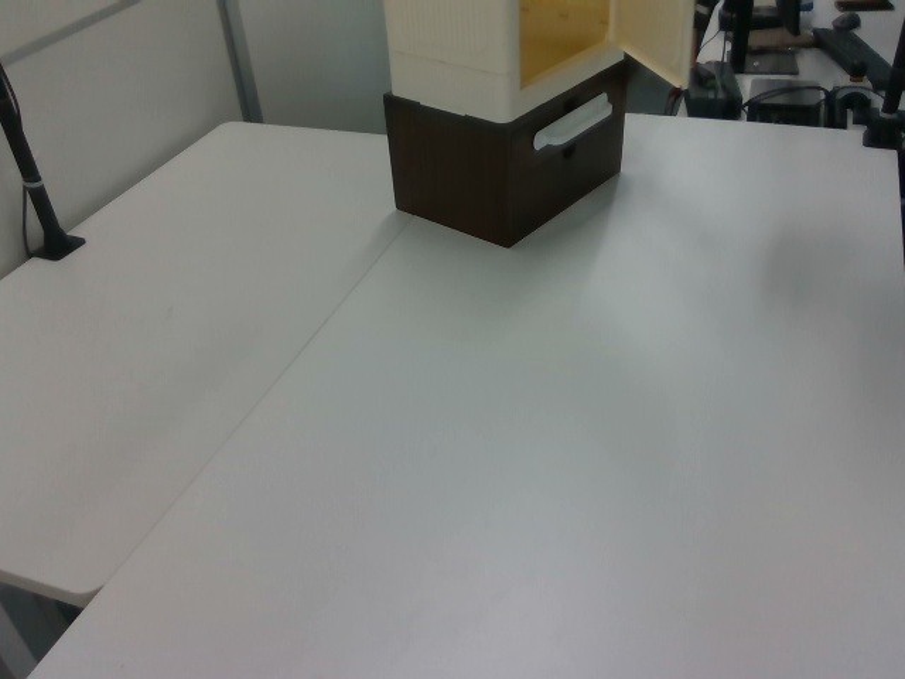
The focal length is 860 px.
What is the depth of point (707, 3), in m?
1.156
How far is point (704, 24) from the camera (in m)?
1.200
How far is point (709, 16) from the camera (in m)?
1.190
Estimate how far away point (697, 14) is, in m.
1.192
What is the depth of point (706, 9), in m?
1.180
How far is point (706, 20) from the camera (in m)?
1.196
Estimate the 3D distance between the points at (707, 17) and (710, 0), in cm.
4.0
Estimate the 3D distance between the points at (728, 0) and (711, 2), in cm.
12.1
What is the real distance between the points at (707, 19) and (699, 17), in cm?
1.2
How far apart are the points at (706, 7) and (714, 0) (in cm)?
1.5
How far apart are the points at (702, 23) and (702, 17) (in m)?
0.008
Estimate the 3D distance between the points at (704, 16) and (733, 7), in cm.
10.1
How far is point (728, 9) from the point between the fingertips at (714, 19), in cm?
4.4
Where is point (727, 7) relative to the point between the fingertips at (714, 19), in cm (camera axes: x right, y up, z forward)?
2.6, 2.6, 2.5
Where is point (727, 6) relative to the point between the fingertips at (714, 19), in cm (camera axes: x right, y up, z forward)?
2.6, 2.7, 2.3
